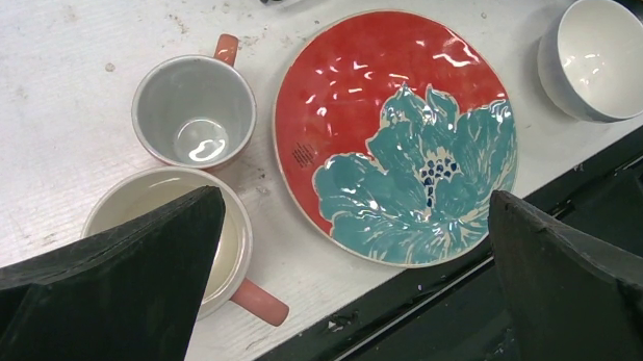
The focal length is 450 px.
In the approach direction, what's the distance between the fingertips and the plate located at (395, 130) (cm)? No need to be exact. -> around 17 centimetres
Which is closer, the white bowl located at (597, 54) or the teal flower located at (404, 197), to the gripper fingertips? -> the teal flower
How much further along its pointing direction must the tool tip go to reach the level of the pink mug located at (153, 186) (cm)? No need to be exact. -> around 5 centimetres
